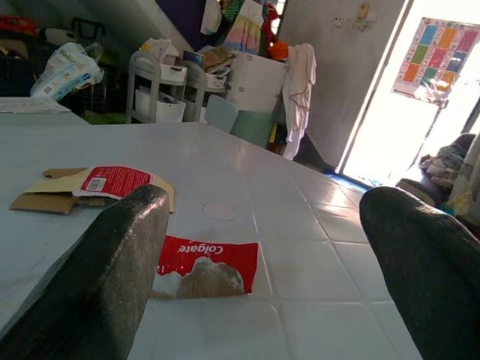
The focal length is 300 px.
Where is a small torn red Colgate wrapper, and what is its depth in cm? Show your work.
Location: (193, 269)
Edges: (203, 296), (207, 243)
Apparent size = √((207 - 203)² + (296 - 243)²) = 53 px
Actual size ≈ 4.6 cm
Distance = focal length × actual size / apparent size = 300 × 4.6 / 53 = 26.0 cm
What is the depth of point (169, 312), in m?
0.24
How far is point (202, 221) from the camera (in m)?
0.39
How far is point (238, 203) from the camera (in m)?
0.46
